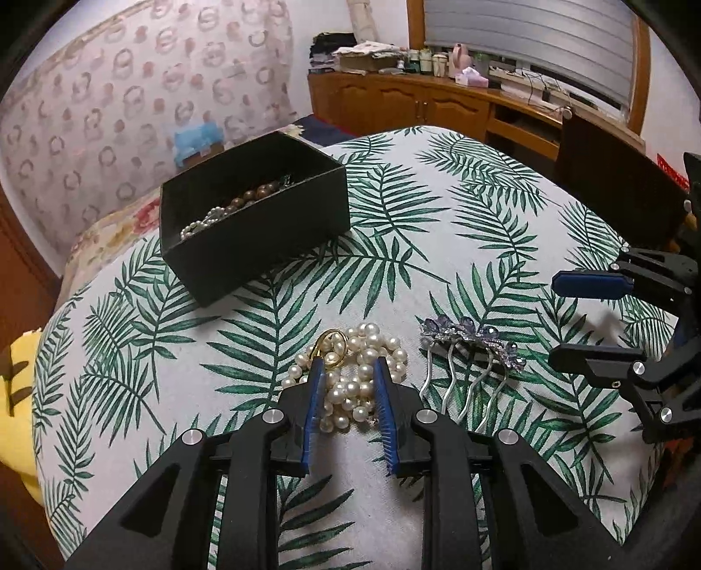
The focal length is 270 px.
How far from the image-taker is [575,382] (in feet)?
0.39

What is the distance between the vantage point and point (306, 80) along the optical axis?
1.62 meters

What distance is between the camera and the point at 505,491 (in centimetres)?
4.7

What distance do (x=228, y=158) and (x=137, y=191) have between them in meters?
1.92

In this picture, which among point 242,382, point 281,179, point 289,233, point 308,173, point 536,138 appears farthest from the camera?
point 536,138

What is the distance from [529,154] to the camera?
103.3cm

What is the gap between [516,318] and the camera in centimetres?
14.9

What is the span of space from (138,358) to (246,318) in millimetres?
95

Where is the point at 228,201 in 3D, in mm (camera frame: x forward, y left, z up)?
(236, 121, 96)

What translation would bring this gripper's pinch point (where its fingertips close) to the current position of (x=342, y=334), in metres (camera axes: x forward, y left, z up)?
(0.015, 0.004, 0.015)

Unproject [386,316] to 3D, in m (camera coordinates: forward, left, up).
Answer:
(0.158, -0.021, -0.011)

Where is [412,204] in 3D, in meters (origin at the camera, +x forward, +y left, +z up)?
(0.222, -0.055, 0.082)

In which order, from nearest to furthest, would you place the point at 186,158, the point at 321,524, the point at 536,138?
the point at 321,524 < the point at 536,138 < the point at 186,158

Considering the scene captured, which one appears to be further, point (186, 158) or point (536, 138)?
point (186, 158)

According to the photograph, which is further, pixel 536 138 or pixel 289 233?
pixel 536 138

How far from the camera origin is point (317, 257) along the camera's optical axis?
19.1cm

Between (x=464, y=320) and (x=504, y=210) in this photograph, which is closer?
(x=464, y=320)

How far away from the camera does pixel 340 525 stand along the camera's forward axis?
92 millimetres

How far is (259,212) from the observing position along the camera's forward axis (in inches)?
5.79

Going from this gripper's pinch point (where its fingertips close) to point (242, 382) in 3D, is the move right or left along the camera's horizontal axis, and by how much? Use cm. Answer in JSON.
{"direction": "left", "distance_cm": 6.1}

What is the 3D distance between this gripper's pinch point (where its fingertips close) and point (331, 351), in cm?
1.3

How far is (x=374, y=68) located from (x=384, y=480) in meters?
1.84

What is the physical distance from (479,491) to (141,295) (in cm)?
27.6

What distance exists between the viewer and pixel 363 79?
4.181ft

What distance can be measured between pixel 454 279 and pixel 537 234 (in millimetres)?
111

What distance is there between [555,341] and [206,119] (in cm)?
214.7

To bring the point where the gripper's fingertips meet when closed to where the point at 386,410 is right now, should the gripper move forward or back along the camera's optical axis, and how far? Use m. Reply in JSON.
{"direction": "back", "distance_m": 0.047}
